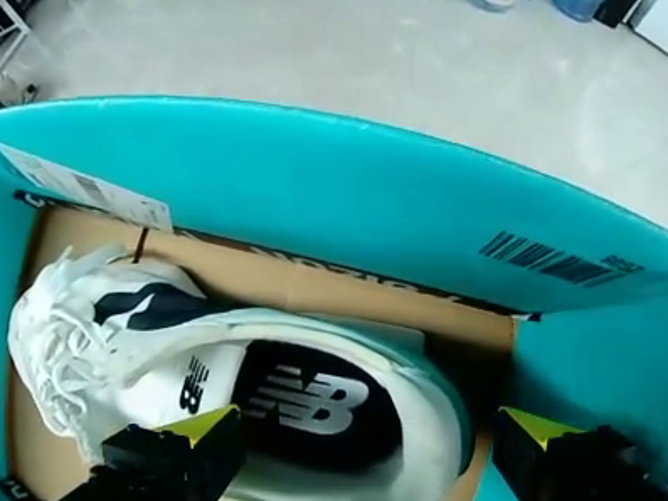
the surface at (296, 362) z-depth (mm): 155
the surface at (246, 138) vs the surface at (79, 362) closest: surface at (246, 138)
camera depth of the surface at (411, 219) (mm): 95
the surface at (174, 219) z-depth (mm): 166
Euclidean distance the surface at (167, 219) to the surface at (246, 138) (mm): 112
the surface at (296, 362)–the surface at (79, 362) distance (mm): 103
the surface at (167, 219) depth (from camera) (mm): 168
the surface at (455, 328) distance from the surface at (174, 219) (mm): 165
